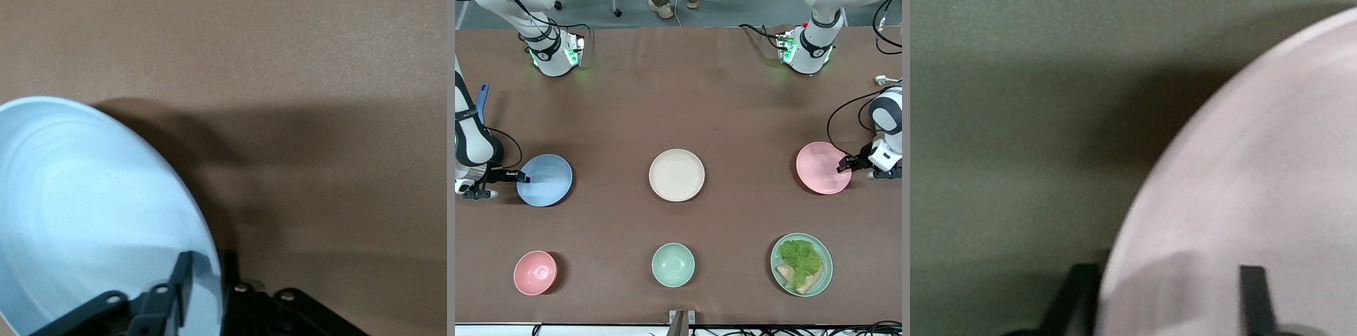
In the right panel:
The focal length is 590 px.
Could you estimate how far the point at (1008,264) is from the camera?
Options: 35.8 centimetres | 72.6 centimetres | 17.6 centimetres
17.6 centimetres

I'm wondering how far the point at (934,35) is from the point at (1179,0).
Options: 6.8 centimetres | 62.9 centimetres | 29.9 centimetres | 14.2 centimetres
6.8 centimetres

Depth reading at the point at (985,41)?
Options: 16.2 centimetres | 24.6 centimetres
16.2 centimetres

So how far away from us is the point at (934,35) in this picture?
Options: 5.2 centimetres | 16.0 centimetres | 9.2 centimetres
16.0 centimetres

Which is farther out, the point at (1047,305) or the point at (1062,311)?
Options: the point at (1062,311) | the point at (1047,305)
the point at (1047,305)

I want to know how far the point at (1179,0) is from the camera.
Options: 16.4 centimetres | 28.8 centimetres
16.4 centimetres

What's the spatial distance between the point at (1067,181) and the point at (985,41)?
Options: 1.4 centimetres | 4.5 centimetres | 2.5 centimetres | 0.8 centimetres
4.5 centimetres

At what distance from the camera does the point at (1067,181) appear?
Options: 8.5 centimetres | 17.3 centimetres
17.3 centimetres

